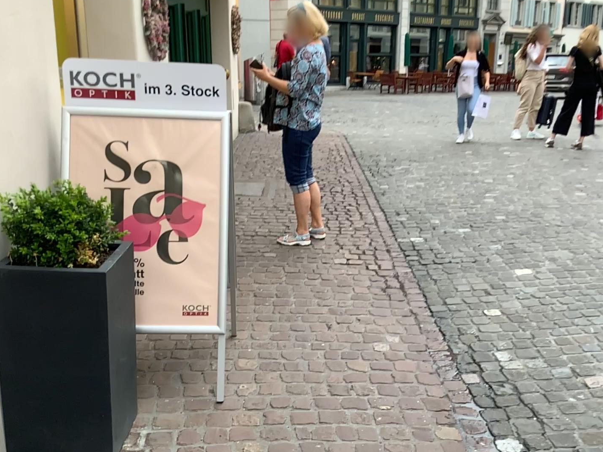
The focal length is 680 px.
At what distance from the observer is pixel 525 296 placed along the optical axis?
12.8ft

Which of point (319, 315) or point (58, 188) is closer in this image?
point (58, 188)

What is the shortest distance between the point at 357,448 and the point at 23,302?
4.11ft

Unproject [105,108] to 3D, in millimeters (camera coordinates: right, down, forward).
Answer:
(-776, -467, 2742)

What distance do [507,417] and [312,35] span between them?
2.91 metres

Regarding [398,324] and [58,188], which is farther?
[398,324]

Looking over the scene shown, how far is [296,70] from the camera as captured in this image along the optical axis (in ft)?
15.1

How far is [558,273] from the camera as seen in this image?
4.24 m

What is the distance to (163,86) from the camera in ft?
8.98

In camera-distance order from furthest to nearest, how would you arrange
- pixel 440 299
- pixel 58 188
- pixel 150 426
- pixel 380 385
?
pixel 440 299
pixel 380 385
pixel 150 426
pixel 58 188

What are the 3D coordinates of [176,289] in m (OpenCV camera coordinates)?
(-0.50, 0.26, 2.74)

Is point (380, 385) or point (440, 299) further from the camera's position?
point (440, 299)

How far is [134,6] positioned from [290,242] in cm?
188

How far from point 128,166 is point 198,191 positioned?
0.97ft

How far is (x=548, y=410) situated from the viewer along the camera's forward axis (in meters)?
2.69

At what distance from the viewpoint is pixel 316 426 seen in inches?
102

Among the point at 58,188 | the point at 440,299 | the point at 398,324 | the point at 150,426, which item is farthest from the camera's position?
the point at 440,299

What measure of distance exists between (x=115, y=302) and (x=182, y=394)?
2.24 feet

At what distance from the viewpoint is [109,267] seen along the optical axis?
2.22 meters

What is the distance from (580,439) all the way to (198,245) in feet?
5.40

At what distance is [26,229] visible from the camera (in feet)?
7.13

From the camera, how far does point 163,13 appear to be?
4.65 meters

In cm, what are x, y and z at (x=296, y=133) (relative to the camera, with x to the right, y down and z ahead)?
(-3, -64, 474)
